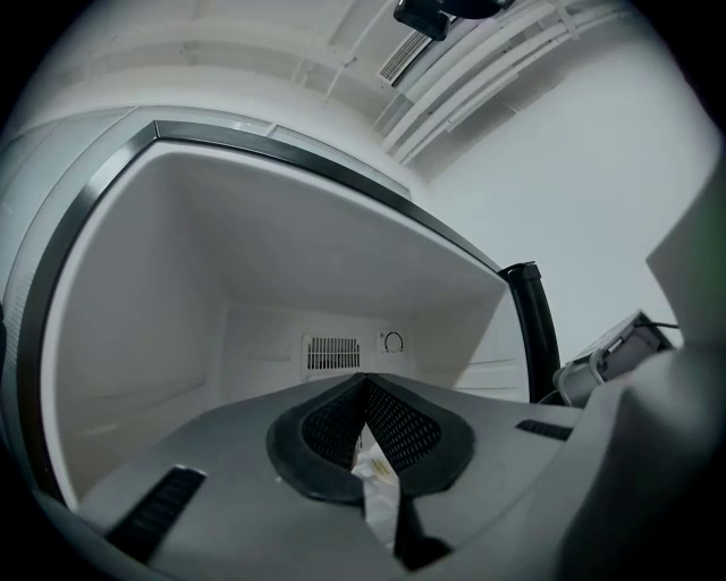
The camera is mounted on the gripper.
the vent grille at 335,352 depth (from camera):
25.7 cm
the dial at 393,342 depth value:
32.0 cm
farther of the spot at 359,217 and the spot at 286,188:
The spot at 359,217
